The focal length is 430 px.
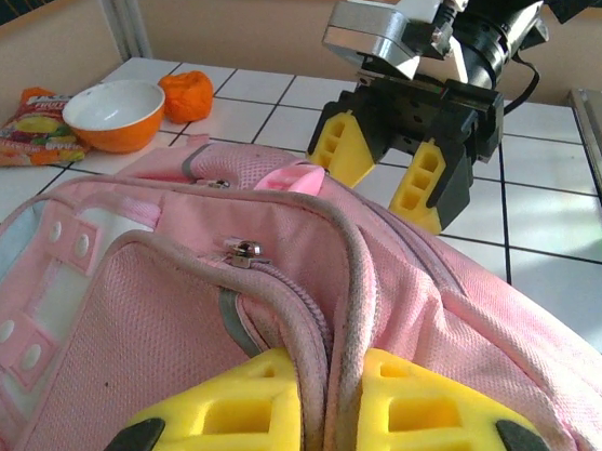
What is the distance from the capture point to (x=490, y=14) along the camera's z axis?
262 millimetres

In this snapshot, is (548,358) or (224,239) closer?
(548,358)

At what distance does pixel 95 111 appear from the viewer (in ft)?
1.76

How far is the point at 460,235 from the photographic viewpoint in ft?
1.37

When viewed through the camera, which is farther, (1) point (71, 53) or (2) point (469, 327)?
(1) point (71, 53)

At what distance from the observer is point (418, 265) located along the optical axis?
0.373 ft

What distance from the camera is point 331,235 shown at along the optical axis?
11.0cm

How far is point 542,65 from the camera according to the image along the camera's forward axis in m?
0.60

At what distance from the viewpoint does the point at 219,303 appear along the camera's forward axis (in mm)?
115

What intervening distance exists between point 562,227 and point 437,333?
395 millimetres

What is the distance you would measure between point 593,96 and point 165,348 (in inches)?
27.35

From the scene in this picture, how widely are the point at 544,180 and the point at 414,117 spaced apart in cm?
28.5

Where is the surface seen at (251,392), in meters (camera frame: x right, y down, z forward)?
(-0.008, 0.028, 0.073)

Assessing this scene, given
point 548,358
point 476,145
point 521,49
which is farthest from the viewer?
point 521,49

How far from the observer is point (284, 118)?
0.58m

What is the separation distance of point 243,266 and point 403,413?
0.199ft

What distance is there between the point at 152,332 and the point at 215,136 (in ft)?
1.50

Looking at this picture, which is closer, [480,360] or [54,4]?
[480,360]

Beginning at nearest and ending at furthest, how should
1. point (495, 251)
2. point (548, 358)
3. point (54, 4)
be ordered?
point (548, 358), point (495, 251), point (54, 4)

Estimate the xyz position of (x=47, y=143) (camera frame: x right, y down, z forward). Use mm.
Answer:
(-300, -97, 506)

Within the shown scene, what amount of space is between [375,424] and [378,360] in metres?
0.02

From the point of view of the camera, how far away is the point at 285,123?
570 millimetres

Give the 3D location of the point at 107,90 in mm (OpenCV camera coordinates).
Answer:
(-248, -174, 548)
